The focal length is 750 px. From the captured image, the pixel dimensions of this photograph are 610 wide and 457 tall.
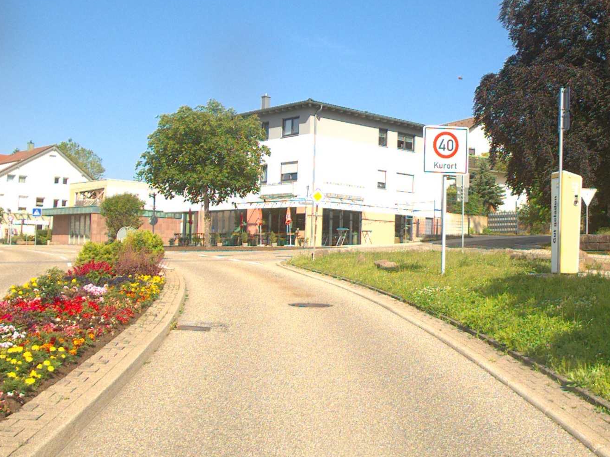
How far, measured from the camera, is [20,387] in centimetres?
575

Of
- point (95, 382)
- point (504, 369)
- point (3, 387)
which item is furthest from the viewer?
point (504, 369)

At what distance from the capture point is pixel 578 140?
32776 mm

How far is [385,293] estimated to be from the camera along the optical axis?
51.0 feet

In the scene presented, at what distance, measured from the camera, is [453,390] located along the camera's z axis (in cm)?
676

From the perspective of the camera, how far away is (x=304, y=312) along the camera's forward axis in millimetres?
12610

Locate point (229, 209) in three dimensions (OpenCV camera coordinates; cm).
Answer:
(-546, -134, 5492)

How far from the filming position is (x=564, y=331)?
8035 mm

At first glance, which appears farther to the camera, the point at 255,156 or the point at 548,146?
the point at 255,156

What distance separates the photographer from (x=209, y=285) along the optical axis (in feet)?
59.6

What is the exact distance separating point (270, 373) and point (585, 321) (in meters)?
3.74

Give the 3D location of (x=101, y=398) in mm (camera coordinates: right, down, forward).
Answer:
(-1585, 1268, 6028)

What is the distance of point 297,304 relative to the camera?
13.9 meters

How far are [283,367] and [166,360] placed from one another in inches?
56.2

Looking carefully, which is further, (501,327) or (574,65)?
(574,65)

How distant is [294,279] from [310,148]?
93.9 ft

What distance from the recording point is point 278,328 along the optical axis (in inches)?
420

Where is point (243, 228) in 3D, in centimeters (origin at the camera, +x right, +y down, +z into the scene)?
(-413, 3, 5094)

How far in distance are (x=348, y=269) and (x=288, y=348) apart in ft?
37.1

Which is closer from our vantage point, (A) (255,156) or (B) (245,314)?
(B) (245,314)

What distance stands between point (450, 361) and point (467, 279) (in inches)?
256

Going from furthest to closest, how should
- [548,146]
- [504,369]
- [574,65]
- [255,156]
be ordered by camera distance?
[255,156], [574,65], [548,146], [504,369]

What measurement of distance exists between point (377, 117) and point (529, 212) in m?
14.4
